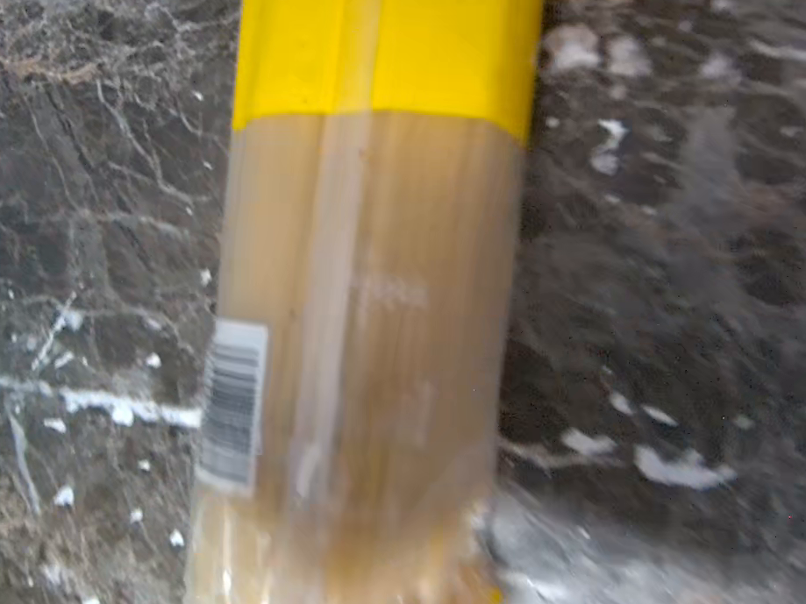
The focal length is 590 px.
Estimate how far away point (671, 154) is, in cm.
14.5
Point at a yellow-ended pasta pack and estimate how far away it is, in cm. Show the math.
Pixel: (340, 579)
Edge pixels: (222, 240), (512, 263)
Span in pixels = √((512 - 222)² + (263 - 240)²) = 291 px
True span ≈ 7.3 cm
Distance = focal length · true span / span in pixels = 590 · 7.3 / 291 = 14.8 cm
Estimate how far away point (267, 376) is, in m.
0.145
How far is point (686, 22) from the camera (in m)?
0.143
